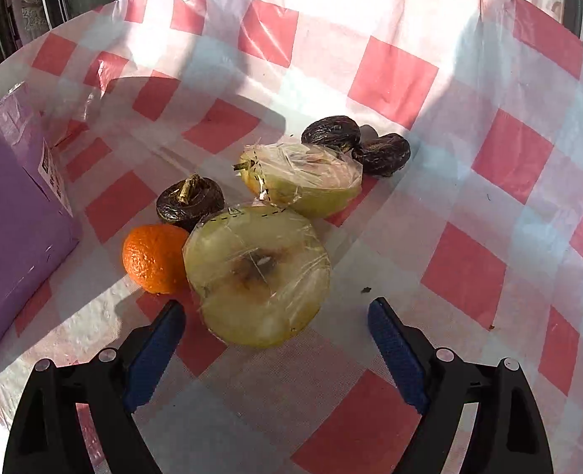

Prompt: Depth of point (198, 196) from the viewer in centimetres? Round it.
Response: 14

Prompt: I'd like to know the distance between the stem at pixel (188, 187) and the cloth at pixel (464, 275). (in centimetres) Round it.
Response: 17

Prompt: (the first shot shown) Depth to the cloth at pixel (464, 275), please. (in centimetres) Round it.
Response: 13

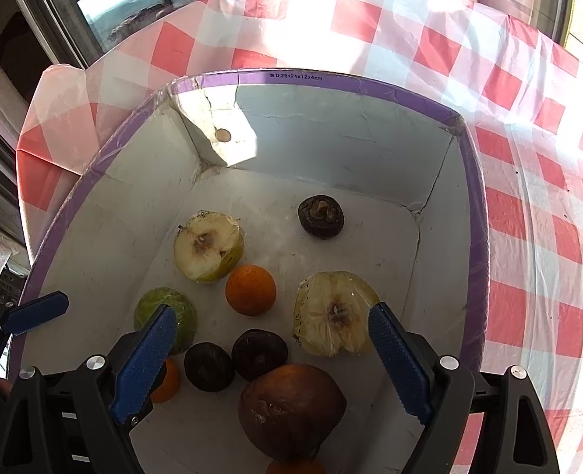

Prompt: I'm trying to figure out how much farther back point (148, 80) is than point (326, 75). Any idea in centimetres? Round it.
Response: 4

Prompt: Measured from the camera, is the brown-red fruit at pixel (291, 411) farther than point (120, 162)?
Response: no

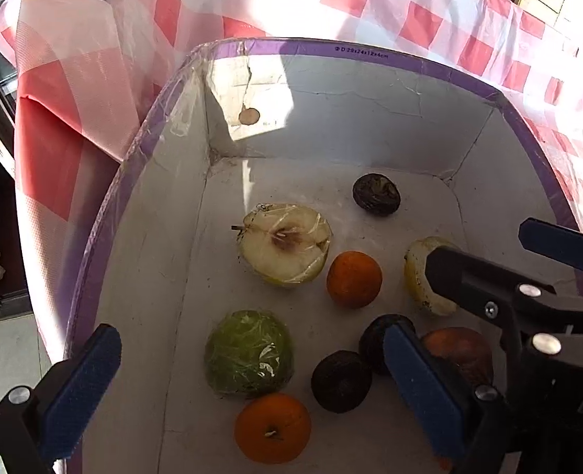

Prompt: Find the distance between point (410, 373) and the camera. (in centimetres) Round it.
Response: 9

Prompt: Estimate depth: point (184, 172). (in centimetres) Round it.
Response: 20

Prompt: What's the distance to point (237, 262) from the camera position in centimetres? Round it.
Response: 24

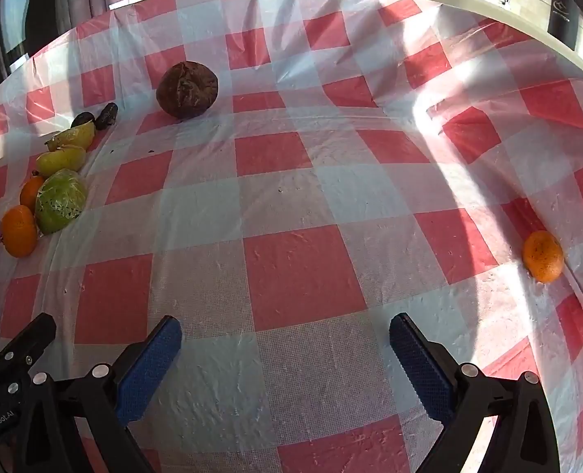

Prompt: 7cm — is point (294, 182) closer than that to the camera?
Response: no

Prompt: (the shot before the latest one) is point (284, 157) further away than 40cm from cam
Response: no

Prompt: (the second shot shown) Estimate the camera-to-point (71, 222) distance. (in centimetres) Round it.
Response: 16

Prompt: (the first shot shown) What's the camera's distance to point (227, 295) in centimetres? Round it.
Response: 9

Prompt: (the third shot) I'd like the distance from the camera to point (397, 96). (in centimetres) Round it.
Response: 23

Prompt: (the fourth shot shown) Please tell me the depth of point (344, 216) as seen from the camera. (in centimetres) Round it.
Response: 15

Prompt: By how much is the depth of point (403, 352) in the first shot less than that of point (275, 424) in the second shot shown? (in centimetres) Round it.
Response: 4

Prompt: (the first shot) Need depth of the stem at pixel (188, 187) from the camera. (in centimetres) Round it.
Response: 13

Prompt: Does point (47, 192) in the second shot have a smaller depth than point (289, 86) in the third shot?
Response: yes

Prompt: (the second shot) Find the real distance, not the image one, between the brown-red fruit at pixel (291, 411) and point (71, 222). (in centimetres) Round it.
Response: 20

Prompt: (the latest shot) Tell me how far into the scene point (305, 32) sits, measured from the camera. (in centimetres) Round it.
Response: 25

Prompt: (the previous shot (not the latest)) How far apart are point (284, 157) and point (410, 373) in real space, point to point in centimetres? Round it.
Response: 23

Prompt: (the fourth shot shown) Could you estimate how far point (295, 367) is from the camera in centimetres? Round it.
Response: 10

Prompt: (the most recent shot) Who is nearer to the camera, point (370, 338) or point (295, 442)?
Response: point (295, 442)

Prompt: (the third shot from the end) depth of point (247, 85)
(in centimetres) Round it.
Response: 19

